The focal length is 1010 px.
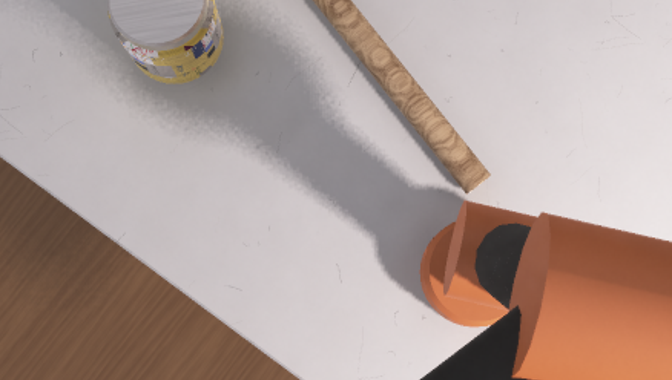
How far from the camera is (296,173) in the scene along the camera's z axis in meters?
0.800

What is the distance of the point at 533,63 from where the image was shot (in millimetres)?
815

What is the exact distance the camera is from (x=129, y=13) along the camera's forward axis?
2.328 feet

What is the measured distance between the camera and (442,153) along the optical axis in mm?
782

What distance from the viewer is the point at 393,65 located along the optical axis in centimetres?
78.8

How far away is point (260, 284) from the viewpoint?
78.7 centimetres

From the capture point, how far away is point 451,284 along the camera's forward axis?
2.034 ft

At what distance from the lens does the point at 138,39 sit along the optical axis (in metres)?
0.707

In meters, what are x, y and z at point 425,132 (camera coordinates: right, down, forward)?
(0.070, -0.045, 0.784)

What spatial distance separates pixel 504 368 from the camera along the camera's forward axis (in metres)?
0.371
